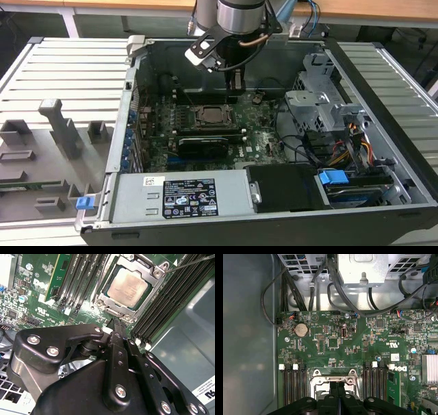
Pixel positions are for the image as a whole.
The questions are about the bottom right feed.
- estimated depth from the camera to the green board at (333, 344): 209 millimeters
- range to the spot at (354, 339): 208 millimeters
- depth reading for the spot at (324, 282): 225 millimeters
